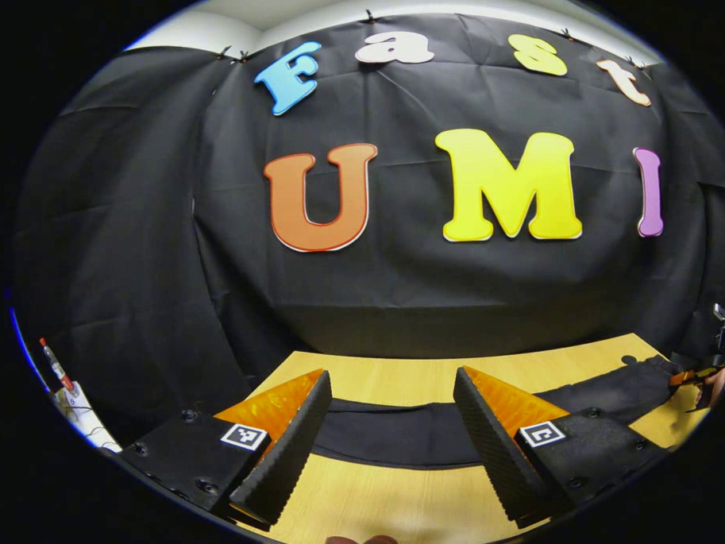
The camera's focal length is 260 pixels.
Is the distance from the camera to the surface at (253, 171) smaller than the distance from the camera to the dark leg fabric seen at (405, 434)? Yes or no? No.
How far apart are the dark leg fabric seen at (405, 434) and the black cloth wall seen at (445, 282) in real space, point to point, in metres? 0.385 m.
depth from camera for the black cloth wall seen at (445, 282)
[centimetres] 56.9 cm.
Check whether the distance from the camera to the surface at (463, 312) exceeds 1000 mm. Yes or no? No.
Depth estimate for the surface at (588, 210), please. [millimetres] 425 mm.
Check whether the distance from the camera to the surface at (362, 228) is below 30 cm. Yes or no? No.
